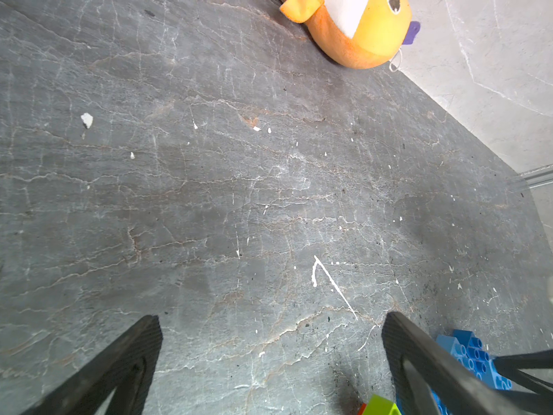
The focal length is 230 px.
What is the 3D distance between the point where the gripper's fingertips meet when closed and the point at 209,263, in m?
0.084

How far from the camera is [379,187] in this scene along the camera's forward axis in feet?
0.973

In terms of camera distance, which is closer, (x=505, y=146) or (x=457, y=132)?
(x=457, y=132)

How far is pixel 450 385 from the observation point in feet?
0.211

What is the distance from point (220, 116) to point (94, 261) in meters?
0.138

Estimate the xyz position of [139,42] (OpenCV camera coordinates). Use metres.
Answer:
(-0.112, -0.126, 0.181)

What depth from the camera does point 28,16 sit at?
14.6cm

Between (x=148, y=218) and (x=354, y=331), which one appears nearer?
(x=148, y=218)

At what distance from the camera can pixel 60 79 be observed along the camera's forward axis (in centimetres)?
14.7

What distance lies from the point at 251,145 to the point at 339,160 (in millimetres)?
114

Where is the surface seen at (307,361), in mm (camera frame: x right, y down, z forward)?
(24, 112, 186)

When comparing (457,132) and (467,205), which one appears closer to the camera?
(467,205)

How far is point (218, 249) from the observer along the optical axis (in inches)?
6.79

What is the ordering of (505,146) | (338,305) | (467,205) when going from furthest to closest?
(505,146) → (467,205) → (338,305)

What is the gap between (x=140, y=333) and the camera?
0.081 m

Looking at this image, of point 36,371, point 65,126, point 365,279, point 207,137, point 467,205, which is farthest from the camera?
point 467,205

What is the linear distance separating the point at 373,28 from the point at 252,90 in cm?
14.7

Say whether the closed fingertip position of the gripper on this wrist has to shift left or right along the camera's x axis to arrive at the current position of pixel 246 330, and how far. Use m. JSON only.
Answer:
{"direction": "left", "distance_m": 0.019}

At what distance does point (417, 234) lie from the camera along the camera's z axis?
31.1 cm

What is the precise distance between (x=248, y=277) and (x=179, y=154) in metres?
0.103

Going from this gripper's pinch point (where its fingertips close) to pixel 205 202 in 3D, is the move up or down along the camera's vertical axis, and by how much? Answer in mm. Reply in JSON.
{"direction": "up", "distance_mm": 51}

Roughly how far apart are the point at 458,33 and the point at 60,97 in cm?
55.1

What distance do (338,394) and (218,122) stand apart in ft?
0.764

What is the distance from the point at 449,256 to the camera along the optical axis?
0.338 meters

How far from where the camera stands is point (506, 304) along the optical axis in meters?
0.389

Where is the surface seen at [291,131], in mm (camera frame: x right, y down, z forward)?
(15, -76, 243)

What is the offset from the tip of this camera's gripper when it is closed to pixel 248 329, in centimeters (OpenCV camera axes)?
(-1.8, 3.4, 7.2)
